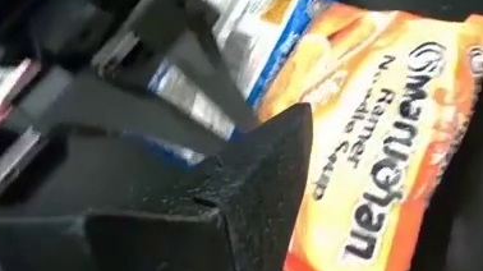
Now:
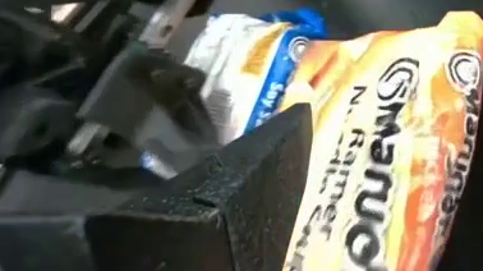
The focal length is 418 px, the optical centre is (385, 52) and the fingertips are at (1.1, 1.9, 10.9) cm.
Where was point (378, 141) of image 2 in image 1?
[408, 101]
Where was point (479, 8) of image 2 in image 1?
[480, 0]
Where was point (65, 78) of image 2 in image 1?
out of view
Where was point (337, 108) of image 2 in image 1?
[365, 69]
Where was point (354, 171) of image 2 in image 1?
[382, 121]
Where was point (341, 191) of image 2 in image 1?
[369, 133]
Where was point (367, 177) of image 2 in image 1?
[395, 127]
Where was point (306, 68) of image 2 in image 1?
[324, 25]
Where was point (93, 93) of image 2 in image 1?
[136, 10]
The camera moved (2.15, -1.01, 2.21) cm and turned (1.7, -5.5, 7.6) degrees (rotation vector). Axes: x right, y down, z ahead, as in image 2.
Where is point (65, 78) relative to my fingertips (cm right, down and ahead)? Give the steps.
Match in image 1: out of view, so can't triangulate
Depth ≈ 15.9 cm
Right of the camera = (x - centre x) · depth / focal length = (65 - 385) · 15.9 / 418 = -12.2 cm
Down from the camera = (y - centre y) · depth / focal length = (78 - 52) · 15.9 / 418 = 1.0 cm
From the fingertips = (right, down, depth) - fingertips = (-12.2, 1.0, 15.9) - (1.1, 1.9, 10.9) = (-13.3, -0.9, 5.0) cm
Between the fingers? no
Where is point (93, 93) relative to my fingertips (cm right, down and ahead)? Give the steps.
Match in image 1: (136, 10)
Lens distortion: small
Corrected for the turn = (136, 10) rotated by (-1.7, 5.5, -7.6) degrees = (185, 53)
Shift in x = 185 - 93 = 92 px
Pixels from centre = 185 - 385 = -200 px
Depth = (focal length · move right - pixels from centre · move ahead) / shift = (418 · 2.15 - (-200) · 2.21) / 92 = (898.7 - (-442)) / 92 = 1340.7 / 92 = 14.6 cm
Right of the camera = (x - centre x) · depth / focal length = (93 - 385) · 14.6 / 418 = -10.2 cm
Down from the camera = (y - centre y) · depth / focal length = (93 - 52) · 14.6 / 418 = 1.4 cm
From the fingertips = (right, down, depth) - fingertips = (-10.2, 1.4, 14.6) - (1.1, 1.9, 10.9) = (-11.3, -0.5, 3.7) cm
Between the fingers? no
